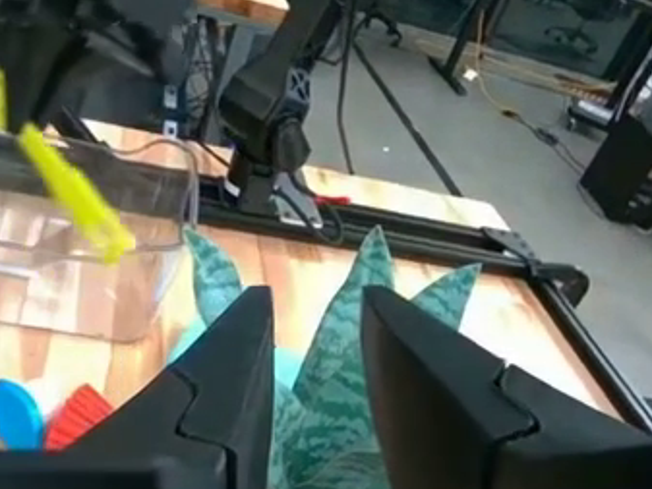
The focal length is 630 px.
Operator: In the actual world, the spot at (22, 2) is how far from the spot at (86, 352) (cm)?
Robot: approximately 25.7 centimeters
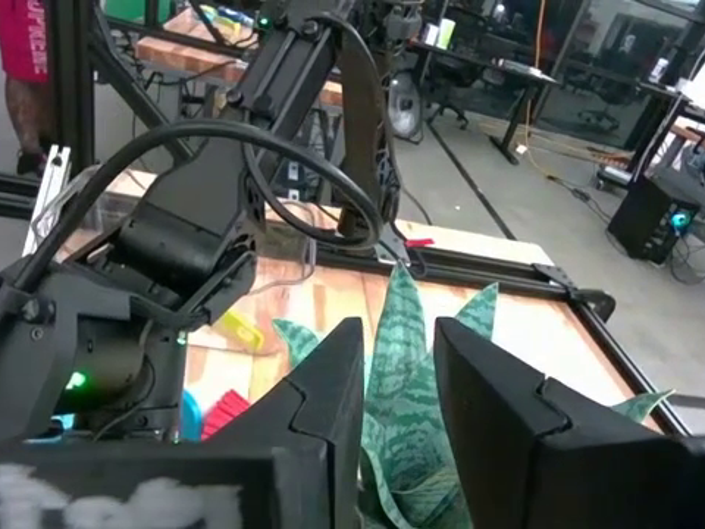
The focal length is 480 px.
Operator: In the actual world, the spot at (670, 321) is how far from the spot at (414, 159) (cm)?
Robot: approximately 212.1 centimeters
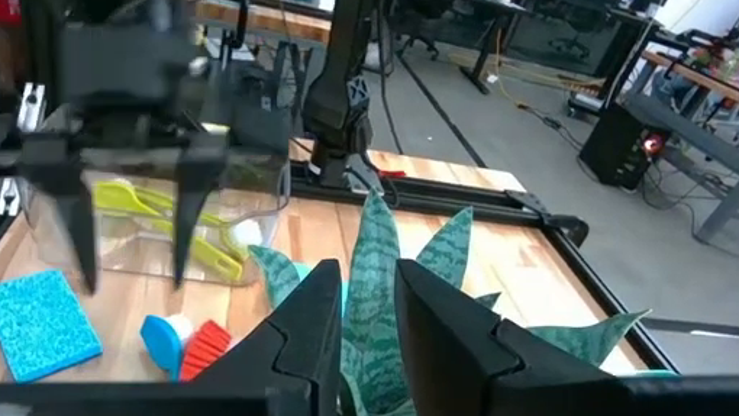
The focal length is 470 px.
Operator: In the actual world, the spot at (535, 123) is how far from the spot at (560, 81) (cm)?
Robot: approximately 156.5 centimeters
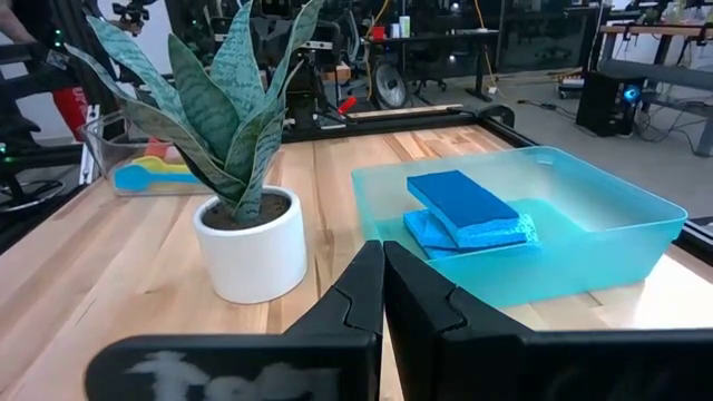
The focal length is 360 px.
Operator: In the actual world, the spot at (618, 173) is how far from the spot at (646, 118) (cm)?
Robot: approximately 103.9 centimeters
